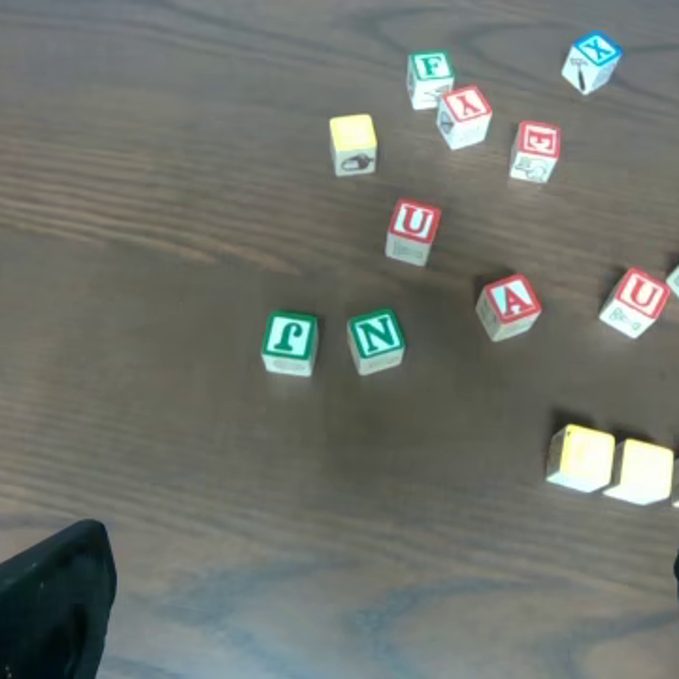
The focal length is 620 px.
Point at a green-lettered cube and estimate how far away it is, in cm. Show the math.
Location: (293, 329)
Opposite edges: (286, 374), (294, 314)
Size in the image = sqrt((294 - 286)^2 + (374 - 314)^2) = 61 px
True size ≈ 3.8 cm
Distance from the camera = focal length * true size / size in the image = 620 * 3.8 / 61 = 38.6 cm
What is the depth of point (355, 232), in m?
0.442
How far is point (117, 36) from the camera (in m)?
0.500
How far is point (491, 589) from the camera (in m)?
0.356
